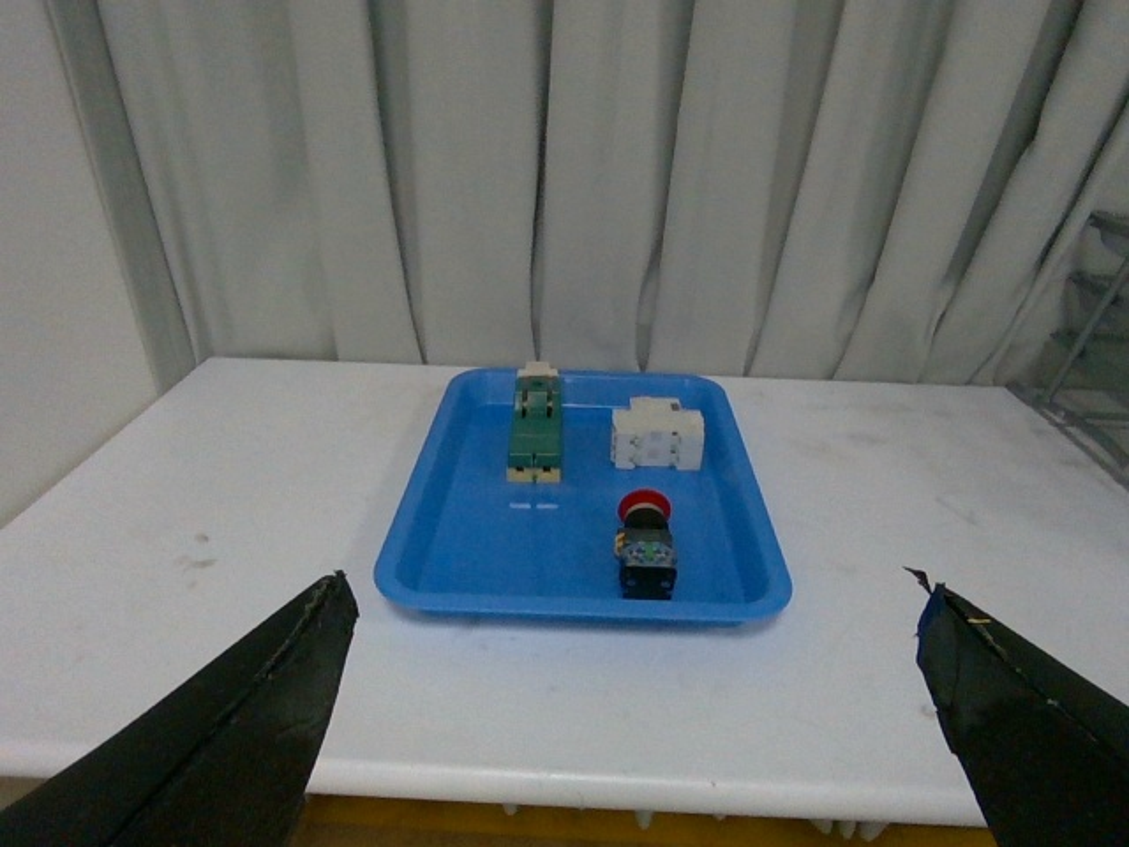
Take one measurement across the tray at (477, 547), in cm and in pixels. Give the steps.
Actual span ≈ 25.9 cm
Edge pixels: (409, 486), (764, 504)
Span in the image = sqrt((764 - 409)^2 + (504 - 486)^2) = 355 px
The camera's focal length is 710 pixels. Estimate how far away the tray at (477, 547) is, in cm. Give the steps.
Depth = focal length * actual span / span in the image = 710 * 25.9 / 355 = 51.8 cm
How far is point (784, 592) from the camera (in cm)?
43.1
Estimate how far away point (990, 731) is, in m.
0.085
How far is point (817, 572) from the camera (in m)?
0.494
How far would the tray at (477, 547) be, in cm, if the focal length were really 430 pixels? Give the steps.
Depth = focal length * actual span / span in the image = 430 * 25.9 / 355 = 31.4 cm
